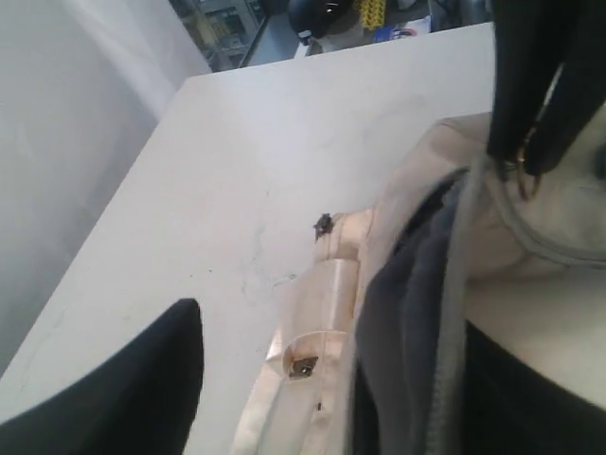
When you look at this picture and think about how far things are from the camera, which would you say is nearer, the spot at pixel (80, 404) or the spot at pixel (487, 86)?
spot at pixel (80, 404)
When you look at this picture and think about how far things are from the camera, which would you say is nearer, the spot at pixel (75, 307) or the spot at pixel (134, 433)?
spot at pixel (134, 433)
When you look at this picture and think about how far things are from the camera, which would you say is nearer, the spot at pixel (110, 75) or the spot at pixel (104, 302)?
spot at pixel (104, 302)
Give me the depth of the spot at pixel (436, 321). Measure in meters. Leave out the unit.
0.102
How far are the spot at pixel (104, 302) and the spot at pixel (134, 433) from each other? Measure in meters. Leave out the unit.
0.501
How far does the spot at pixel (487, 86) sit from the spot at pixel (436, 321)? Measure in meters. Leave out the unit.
0.489
